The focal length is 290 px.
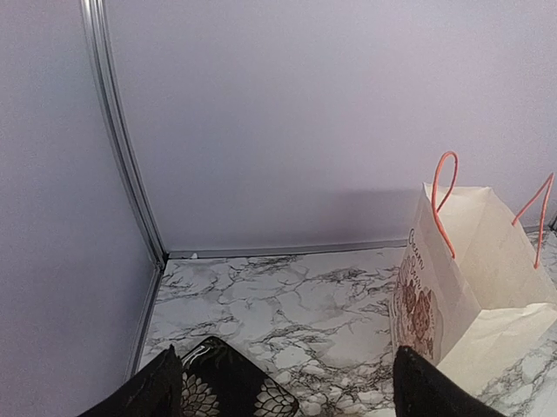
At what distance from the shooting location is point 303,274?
1.948 feet

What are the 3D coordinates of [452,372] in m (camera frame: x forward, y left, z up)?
(0.268, -0.195, -0.183)

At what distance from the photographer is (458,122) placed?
51.0 centimetres

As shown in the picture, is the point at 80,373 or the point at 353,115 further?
the point at 353,115

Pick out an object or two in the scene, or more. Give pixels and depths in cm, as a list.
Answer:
- black patterned tray [226,387]: 39.6 cm

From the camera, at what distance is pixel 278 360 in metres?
0.443

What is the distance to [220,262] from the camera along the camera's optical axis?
0.628 m

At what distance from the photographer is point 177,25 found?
392 mm

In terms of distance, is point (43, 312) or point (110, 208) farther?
point (110, 208)

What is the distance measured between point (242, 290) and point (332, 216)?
24.6 centimetres

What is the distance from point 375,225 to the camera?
65.4cm

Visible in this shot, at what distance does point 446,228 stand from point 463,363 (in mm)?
199

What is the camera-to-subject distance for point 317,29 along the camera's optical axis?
41.2cm

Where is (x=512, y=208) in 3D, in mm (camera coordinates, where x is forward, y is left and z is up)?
(649, -635, 16)

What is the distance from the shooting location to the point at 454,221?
37.9 centimetres

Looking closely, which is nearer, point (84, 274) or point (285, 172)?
point (84, 274)

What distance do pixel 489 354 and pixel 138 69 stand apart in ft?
2.154

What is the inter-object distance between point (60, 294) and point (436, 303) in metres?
0.480
